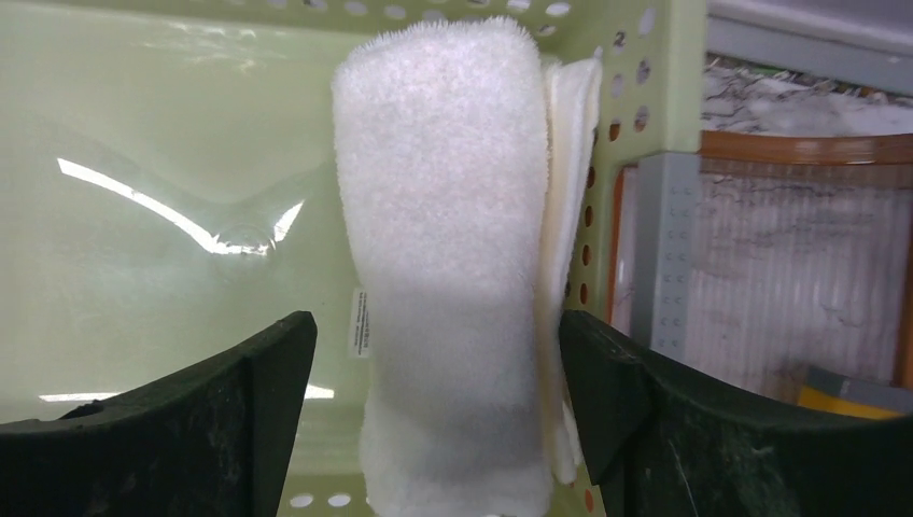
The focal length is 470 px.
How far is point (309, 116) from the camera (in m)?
0.188
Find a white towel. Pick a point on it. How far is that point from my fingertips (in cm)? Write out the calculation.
Where the fingertips would meet: at (438, 319), depth ≈ 14.9 cm
White towel: at (438, 91), depth ≈ 14.6 cm
Ahead = object depth − fingertip depth = 14.6 − 14.9 = -0.3 cm
Right of the fingertips ≈ 0.0 cm
Down from the fingertips ≈ -7.2 cm
Total distance = √(ahead² + right² + down²) = √((-0.3)² + 0.0² + (-7.2)²) = 7.2 cm
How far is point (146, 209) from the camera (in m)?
0.184
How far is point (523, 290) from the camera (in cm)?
13.8
